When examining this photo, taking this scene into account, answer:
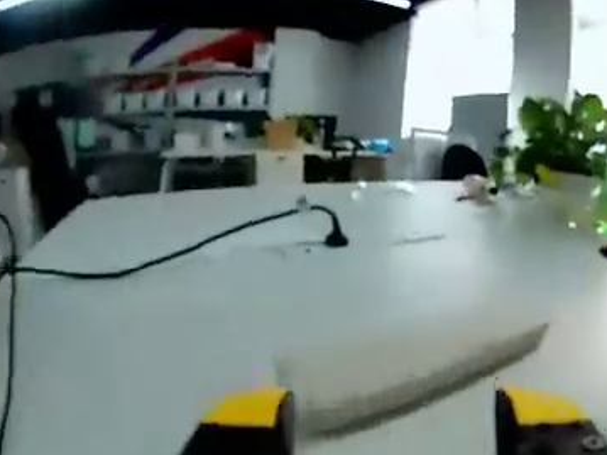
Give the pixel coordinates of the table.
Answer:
[100, 394]

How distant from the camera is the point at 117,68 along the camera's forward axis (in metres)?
4.007

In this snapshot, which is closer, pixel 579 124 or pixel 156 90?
pixel 579 124

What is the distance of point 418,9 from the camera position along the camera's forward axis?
3.482m

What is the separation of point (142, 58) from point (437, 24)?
12.394 feet

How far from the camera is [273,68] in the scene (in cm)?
456.2

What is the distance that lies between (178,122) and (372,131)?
2640 mm

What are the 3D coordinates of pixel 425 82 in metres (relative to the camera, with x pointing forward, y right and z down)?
(3.541, 1.279, -1.643)

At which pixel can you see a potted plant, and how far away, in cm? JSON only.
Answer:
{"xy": [574, 141], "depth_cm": 68.6}

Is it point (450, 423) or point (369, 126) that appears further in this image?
point (369, 126)

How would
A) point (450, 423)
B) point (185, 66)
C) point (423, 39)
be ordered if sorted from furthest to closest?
point (185, 66) > point (423, 39) > point (450, 423)

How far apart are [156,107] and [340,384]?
4.782m

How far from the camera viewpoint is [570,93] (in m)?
1.886

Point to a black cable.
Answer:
(153,263)

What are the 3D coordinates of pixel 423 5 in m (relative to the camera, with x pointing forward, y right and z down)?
(3.386, 1.228, -2.621)

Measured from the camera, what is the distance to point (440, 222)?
67.5 cm

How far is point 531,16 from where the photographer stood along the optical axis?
2072 mm

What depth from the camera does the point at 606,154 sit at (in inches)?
24.91

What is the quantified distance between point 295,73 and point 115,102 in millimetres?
2534

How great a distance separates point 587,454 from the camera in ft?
0.163
